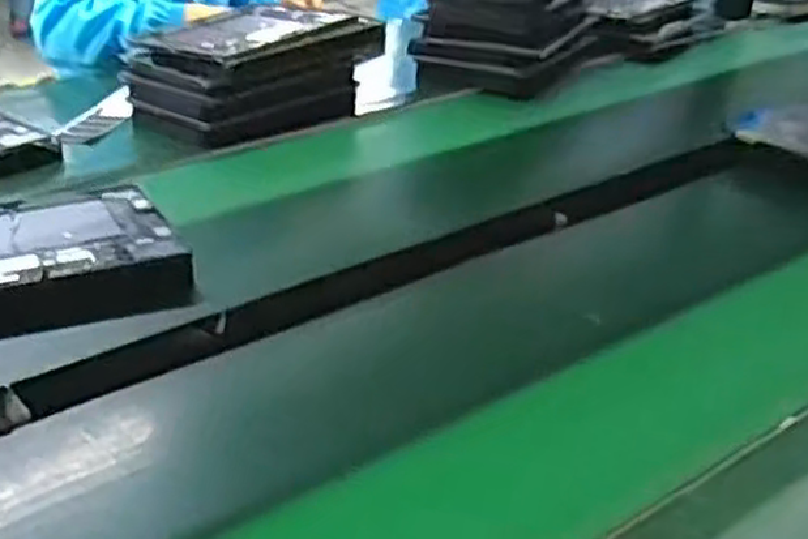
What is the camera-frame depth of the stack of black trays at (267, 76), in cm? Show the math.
Edge pixels: (130, 102), (381, 40)
True span across the line of sight: about 31.9 cm
Apparent span = sqrt((381 - 130)^2 + (102 - 40)^2) = 259 px
Focal length: about 990 px
Distance = focal length * true span / apparent span = 990 * 31.9 / 259 = 121.9 cm
